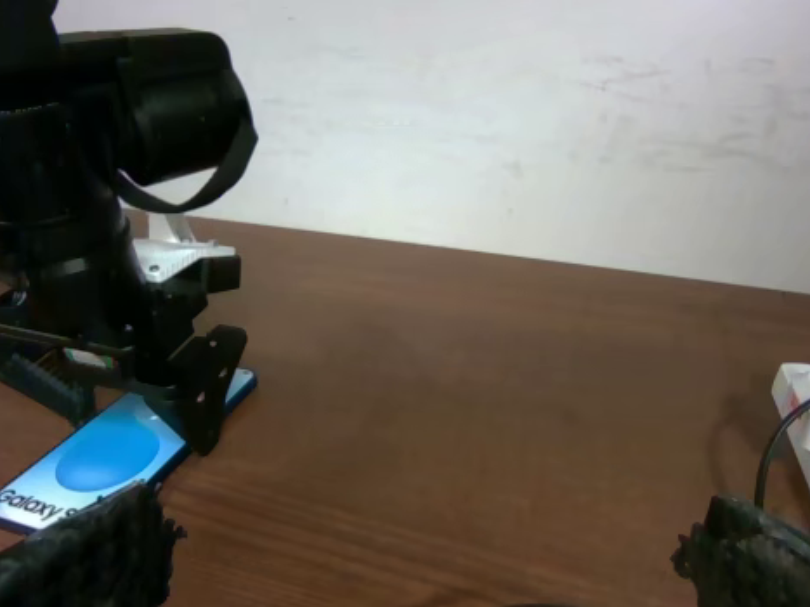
Moving straight along its axis, the tool tip reaches the level of the phone after 19.7 cm.
Relative to the jaws, the side-to-side position of the phone is 18.7 cm to the left.
